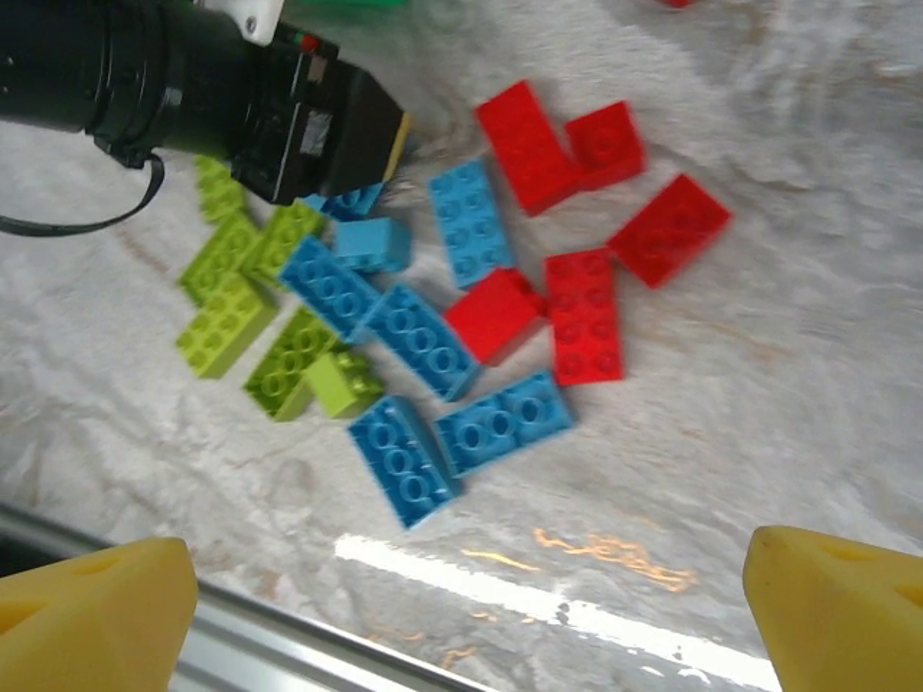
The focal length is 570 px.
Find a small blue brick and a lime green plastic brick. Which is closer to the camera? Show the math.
Small blue brick: pixel (527, 411), depth: about 27.8 cm
Lime green plastic brick: pixel (238, 310), depth: about 33.6 cm
Depths: 27.8 < 33.6
Closer: small blue brick
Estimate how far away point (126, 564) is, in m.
0.079
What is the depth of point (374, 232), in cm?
29.8
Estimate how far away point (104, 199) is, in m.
0.415
